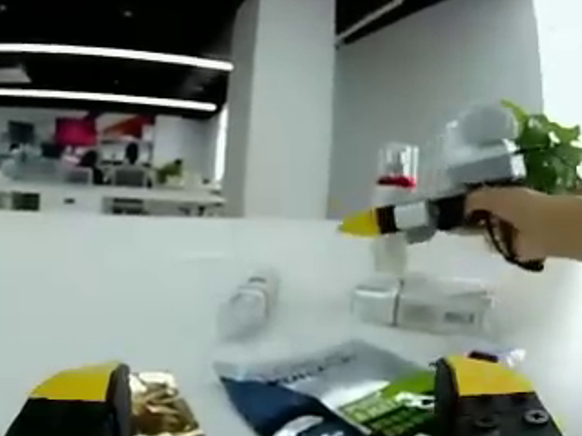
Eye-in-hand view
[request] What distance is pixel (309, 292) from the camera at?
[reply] Roughly 0.413 meters from the viewpoint.
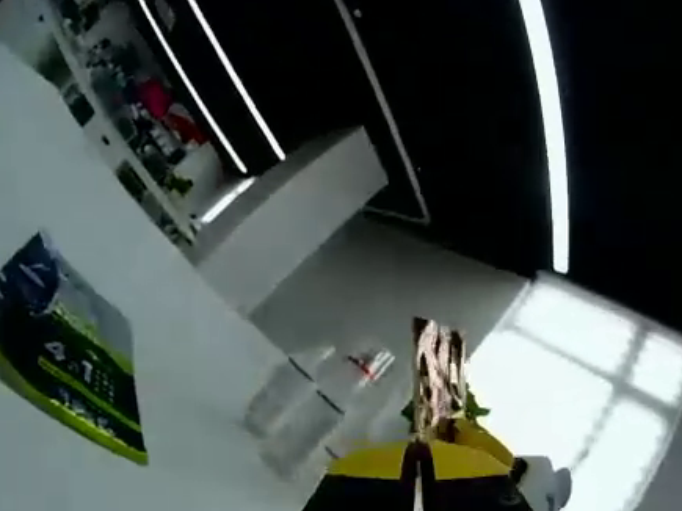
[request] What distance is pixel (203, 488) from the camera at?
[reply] Roughly 0.145 meters from the viewpoint.
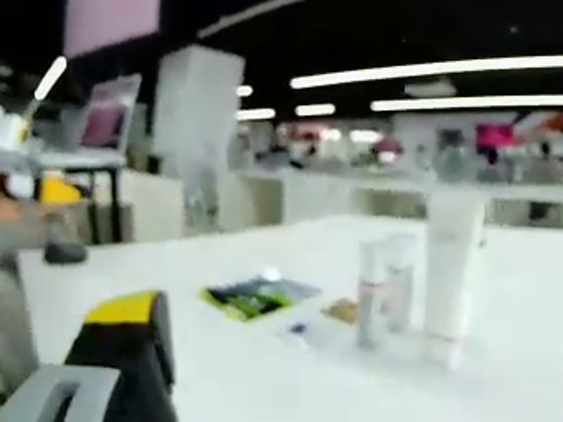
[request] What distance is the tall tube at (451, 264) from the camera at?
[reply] Roughly 0.305 meters from the viewpoint.
